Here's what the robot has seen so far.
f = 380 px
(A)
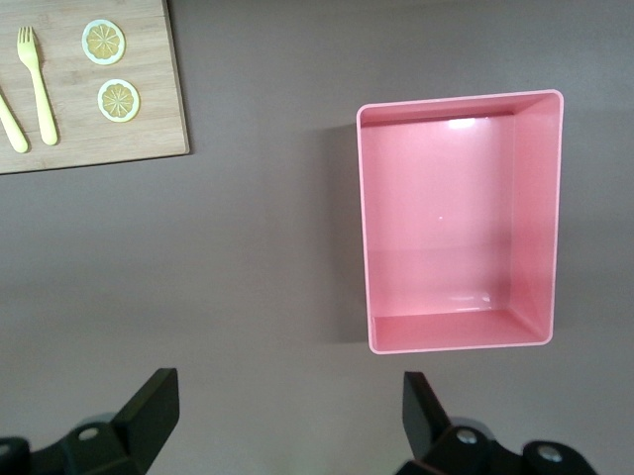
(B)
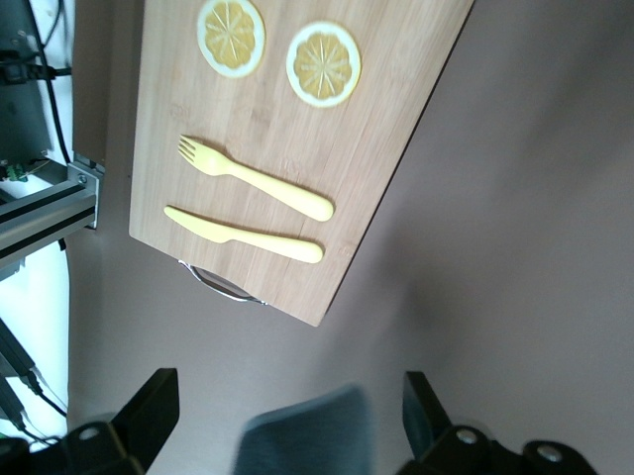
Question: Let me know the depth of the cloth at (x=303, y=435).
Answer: 26.0cm.

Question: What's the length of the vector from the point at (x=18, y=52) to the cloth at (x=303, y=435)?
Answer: 42.9cm.

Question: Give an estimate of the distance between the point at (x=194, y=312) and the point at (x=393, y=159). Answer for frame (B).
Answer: 30.8cm.

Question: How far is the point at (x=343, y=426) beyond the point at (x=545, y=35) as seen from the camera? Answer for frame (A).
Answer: 12.9cm.

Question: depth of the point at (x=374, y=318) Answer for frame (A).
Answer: 60.6cm.

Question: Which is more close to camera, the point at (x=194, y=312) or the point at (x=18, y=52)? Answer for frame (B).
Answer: The point at (x=18, y=52).

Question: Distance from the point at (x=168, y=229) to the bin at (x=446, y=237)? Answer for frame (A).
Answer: 42.5cm.

